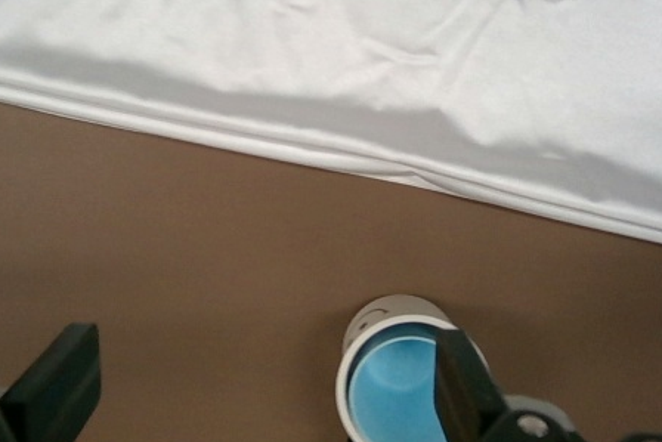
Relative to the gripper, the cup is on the right.
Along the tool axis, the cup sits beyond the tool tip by 18.6 centimetres.
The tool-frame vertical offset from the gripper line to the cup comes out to 9.8 centimetres down.
